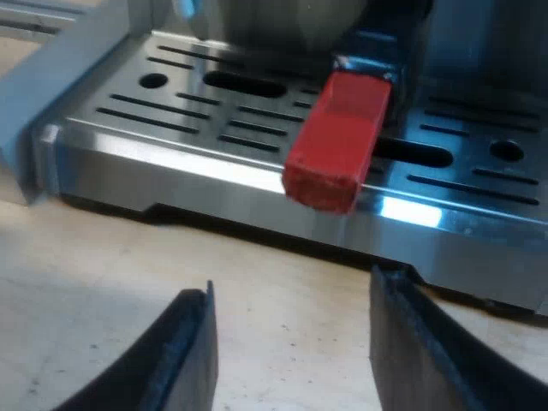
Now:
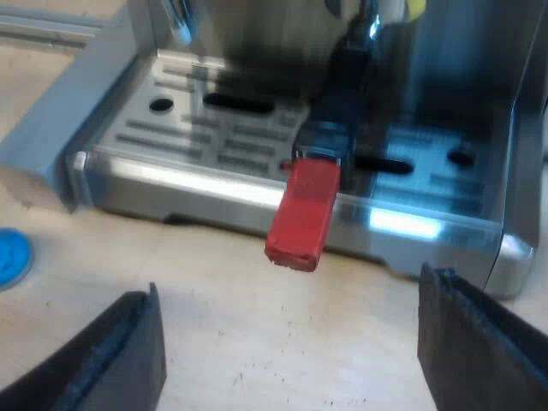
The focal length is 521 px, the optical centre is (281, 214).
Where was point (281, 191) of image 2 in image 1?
hidden
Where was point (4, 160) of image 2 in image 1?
out of view
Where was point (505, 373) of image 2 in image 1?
on the gripper
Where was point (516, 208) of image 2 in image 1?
out of view
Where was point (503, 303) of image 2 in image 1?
out of view
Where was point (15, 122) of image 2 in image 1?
out of view
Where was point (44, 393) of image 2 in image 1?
on the gripper
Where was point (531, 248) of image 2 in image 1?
out of view
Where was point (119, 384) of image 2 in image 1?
on the gripper
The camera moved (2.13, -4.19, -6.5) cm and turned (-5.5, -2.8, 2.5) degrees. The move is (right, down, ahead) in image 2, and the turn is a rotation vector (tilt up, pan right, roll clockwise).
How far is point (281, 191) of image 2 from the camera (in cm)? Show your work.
Match in image 1: hidden, so can't triangulate
Estimated depth ≈ 35.4 cm
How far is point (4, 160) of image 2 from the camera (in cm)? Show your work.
Match in image 1: out of view, so can't triangulate
Estimated depth ≈ 38.2 cm
